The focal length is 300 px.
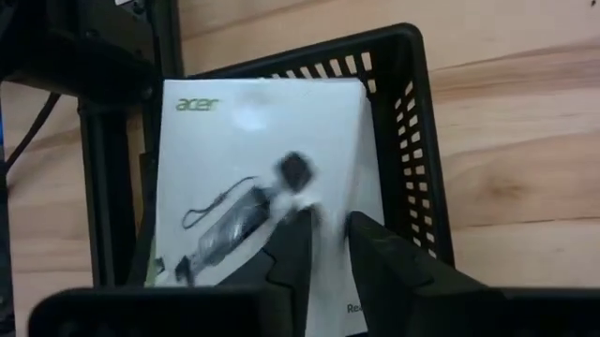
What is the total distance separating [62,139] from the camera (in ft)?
0.800

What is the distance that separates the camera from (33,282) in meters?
0.251

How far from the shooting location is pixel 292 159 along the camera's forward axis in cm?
10.4

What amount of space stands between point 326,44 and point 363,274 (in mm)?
98

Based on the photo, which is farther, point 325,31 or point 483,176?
point 325,31

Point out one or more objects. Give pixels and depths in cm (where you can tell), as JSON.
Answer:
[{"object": "black basket", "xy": [412, 140]}, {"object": "white printed packet", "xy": [253, 140], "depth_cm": 10.6}]

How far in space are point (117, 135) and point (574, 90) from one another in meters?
0.290

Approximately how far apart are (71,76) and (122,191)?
0.090 m

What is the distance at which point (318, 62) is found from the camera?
14.0 cm

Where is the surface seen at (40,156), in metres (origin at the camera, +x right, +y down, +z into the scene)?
(-0.218, -0.012, 0.250)

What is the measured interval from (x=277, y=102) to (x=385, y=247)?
0.197 ft

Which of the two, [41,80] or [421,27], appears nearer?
[41,80]

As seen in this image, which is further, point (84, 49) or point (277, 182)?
point (84, 49)

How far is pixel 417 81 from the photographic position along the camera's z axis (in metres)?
0.127

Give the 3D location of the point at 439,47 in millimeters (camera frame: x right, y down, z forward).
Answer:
(80, -73, 177)

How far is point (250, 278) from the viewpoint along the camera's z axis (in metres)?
0.060

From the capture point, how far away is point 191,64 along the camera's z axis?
216 millimetres

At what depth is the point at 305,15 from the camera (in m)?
0.196
